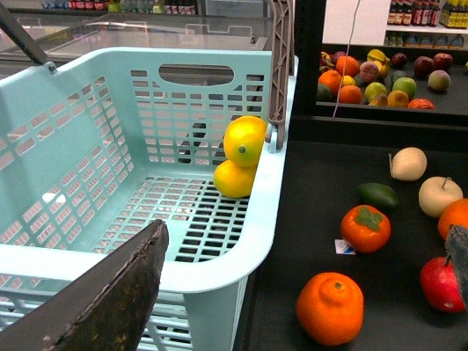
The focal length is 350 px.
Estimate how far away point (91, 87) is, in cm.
43.9
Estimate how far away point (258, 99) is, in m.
0.493
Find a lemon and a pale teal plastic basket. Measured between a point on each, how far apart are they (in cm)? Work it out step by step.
Lemon: at (244, 138), depth ≈ 42.2 cm
Pale teal plastic basket: at (109, 147), depth ≈ 47.3 cm
Difference across the image ≈ 18.7 cm
Depth difference = 47.3 - 42.2 = 5.1 cm
Distance = √(difference across the image² + depth difference²) = √(18.7² + 5.1²) = 19.4 cm
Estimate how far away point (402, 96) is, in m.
1.128
